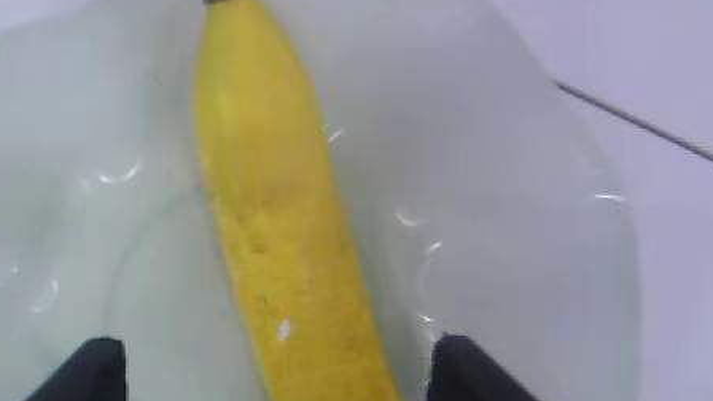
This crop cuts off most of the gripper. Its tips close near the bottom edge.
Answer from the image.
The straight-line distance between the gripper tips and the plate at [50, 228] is 5.3 inches.
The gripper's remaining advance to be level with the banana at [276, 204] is 3.8 inches.
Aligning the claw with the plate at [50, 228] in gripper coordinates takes 2.7 inches to the left and 0.9 inches down.
